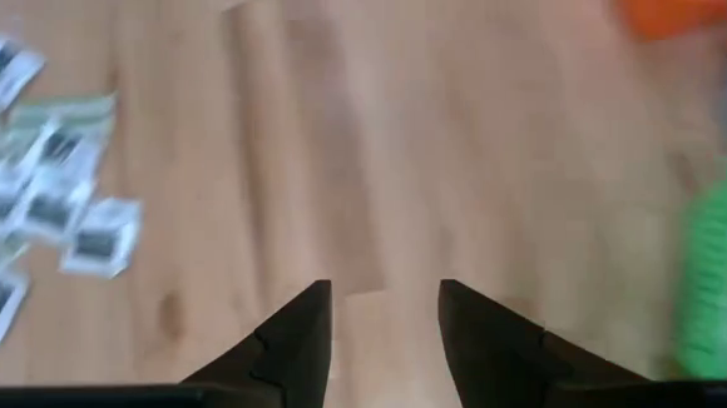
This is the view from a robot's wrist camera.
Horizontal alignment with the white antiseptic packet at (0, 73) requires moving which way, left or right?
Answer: left
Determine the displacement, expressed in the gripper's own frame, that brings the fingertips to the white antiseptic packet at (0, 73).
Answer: left 11.9 in, up 2.2 in, forward 10.2 in
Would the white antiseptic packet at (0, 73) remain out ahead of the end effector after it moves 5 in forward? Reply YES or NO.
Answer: YES
